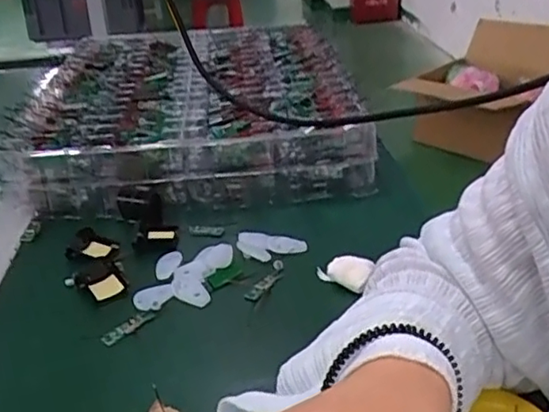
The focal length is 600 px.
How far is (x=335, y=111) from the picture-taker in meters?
0.671

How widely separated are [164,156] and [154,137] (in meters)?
0.038

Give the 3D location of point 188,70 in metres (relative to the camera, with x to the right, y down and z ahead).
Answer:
(-0.124, -0.197, 0.867)

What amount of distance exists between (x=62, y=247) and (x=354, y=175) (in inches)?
11.87

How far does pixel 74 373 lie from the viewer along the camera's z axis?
1.431ft

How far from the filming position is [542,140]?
281mm

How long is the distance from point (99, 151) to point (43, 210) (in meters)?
0.093

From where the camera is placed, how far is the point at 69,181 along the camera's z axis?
0.618 meters

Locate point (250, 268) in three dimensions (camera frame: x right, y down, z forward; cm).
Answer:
(-2.1, 5.4, 52.4)

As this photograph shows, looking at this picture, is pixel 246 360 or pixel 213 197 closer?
pixel 246 360

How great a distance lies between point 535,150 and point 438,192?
1.865m

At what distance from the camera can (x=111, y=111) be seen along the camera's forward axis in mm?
721

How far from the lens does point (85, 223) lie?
1.922ft

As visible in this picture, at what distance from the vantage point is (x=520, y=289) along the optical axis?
0.305 metres

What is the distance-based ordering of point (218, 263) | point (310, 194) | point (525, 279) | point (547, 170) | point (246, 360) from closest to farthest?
point (547, 170), point (525, 279), point (246, 360), point (218, 263), point (310, 194)

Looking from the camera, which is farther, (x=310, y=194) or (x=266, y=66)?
(x=266, y=66)

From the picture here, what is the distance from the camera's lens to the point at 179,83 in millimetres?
823

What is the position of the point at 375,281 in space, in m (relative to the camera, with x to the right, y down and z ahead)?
(0.058, 0.044, 0.351)

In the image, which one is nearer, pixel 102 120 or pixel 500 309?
pixel 500 309

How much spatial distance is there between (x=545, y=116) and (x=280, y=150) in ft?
1.202

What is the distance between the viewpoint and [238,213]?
24.16 inches

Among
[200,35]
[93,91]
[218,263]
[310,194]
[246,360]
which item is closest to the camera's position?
[246,360]

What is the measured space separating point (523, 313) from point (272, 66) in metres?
0.619
